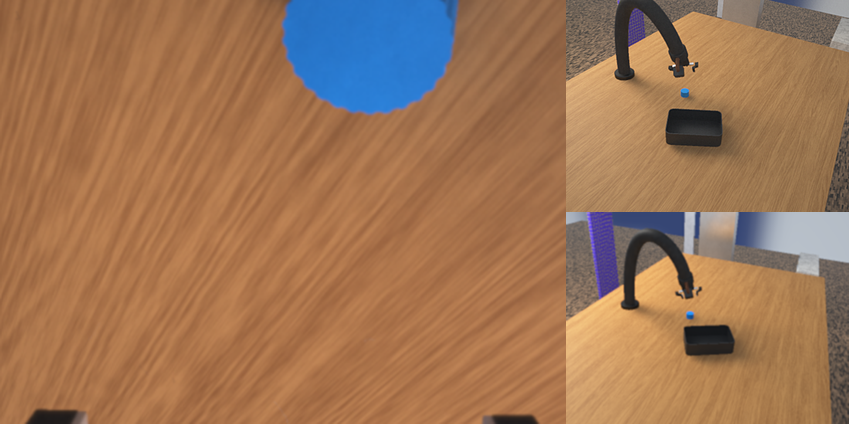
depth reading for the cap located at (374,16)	13.2 cm
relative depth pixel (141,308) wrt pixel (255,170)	5.7 cm
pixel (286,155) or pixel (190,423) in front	pixel (286,155)
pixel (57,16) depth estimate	18.0 cm
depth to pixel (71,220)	23.3 cm
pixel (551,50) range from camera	15.3 cm
